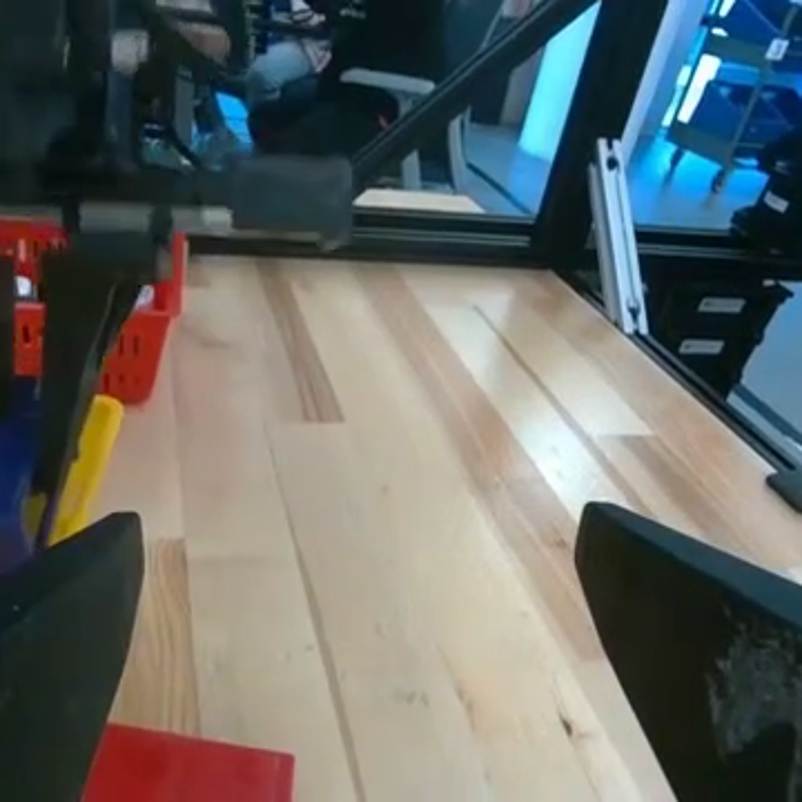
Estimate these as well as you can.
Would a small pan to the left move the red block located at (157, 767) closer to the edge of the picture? no
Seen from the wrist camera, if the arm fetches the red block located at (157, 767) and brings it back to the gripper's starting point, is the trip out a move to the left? yes
